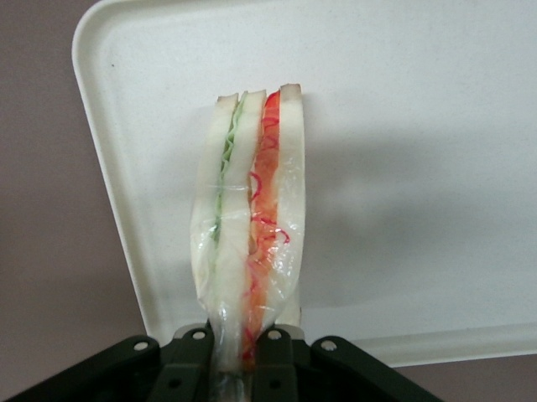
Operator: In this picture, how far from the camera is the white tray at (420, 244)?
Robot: approximately 23 cm
